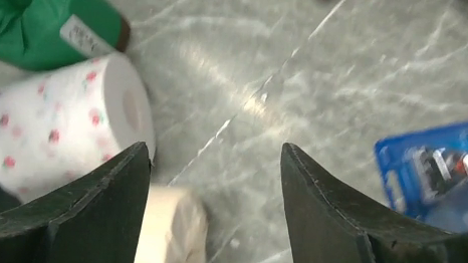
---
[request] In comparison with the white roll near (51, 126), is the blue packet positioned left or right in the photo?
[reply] right
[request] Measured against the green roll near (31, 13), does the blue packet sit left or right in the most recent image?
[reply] right
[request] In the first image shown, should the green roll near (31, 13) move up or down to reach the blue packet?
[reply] down
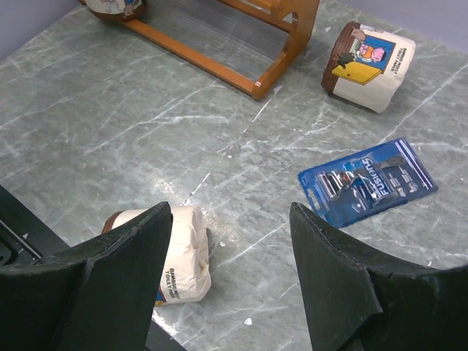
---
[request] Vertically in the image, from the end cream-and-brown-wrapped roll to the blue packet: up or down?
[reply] down
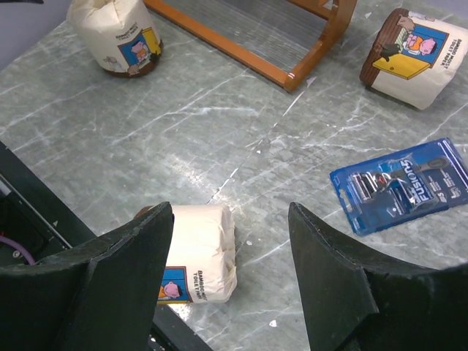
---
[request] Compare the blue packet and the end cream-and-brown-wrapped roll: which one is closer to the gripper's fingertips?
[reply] the blue packet
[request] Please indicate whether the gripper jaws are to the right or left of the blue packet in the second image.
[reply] left
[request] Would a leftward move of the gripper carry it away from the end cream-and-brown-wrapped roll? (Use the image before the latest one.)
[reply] yep
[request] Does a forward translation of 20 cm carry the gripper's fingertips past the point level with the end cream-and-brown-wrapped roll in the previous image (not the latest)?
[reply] nope
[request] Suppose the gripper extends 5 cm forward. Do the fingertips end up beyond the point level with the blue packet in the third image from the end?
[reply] nope
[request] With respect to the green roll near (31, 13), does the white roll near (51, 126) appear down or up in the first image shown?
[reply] down
